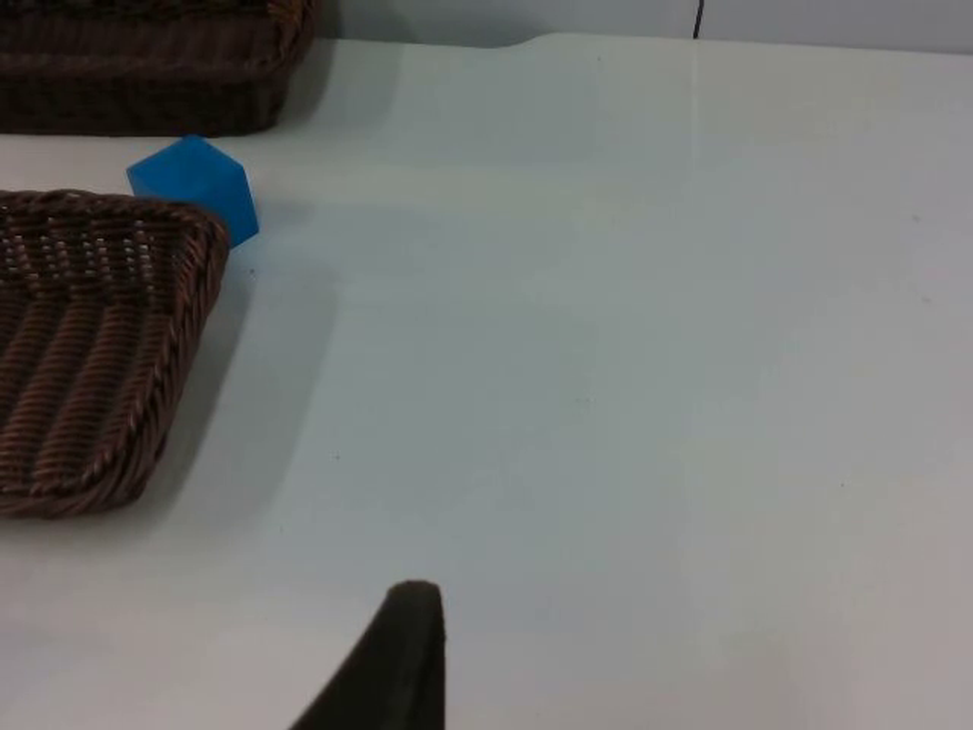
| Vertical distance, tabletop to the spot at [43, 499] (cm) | 6.0 |
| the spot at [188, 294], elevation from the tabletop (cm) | 6.4 |
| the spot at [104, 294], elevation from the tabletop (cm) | 1.7 |
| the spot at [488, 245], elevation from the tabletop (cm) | 0.0 |
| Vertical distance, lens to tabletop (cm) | 38.5 |
